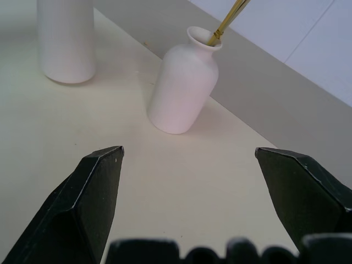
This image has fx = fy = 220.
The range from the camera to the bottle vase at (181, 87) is 27.2 centimeters.
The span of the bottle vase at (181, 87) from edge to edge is 7.2 centimeters.
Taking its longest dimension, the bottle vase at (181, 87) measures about 14.7 centimeters.
